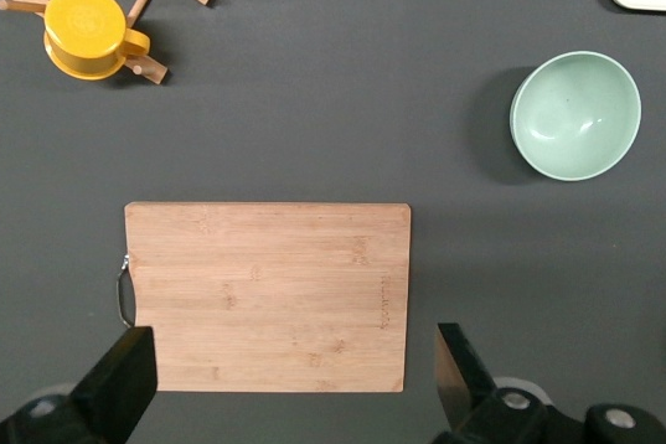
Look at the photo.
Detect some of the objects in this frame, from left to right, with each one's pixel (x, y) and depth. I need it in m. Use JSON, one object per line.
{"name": "wooden cutting board", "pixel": [235, 297], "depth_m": 0.575}
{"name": "light green bowl", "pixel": [573, 118], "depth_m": 0.543}

